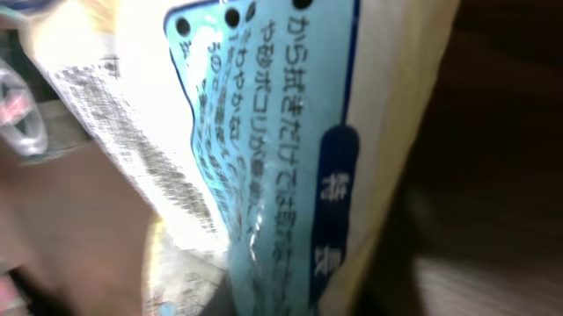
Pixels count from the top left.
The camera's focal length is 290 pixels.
estimated depth of the surface at column 500, row 108: 63 mm.
depth to the surface at column 233, row 71: 60 mm.
the surface at column 73, row 183 distance to camera: 206 mm.
camera proximity the surface at column 435, row 37 vs the surface at column 170, row 204: The surface at column 435, row 37.
the surface at column 73, row 183 distance from the surface at column 435, row 37: 238 mm.
the surface at column 22, row 43 range from camera: 137 mm.
lens-to-surface at column 242, row 222 distance: 63 mm.
